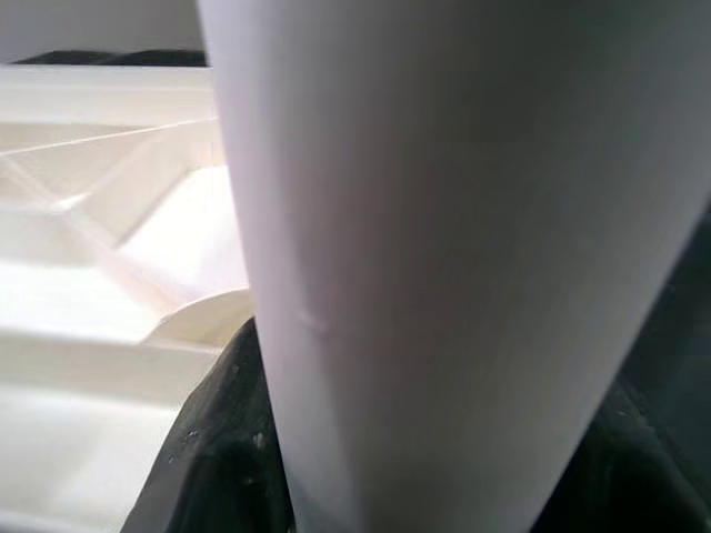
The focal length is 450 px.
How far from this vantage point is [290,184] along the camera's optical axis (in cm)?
4.8

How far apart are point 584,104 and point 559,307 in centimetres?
2.3

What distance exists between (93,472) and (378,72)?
152mm

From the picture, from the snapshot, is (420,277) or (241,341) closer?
(420,277)

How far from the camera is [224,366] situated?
68mm

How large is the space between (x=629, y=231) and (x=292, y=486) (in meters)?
0.06

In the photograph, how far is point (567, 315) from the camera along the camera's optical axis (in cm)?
5.3

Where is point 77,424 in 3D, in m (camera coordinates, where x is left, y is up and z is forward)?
(0.095, -0.056, 0.152)

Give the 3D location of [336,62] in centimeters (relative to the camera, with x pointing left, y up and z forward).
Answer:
(0.2, 1.8, 4.1)

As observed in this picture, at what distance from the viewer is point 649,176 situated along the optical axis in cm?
4.6

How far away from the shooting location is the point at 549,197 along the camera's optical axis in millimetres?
45

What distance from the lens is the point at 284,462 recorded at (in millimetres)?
62

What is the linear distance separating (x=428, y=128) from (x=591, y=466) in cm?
5.2

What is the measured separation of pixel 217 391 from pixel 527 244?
4.6cm

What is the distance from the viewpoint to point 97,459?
141 mm

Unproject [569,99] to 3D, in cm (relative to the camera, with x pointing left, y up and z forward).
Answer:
(-2.0, 1.5, 4.1)

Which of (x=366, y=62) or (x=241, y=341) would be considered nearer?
(x=366, y=62)

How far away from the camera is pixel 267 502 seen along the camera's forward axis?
5.9 centimetres

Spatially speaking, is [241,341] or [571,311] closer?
[571,311]

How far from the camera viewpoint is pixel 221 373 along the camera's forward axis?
0.07 m
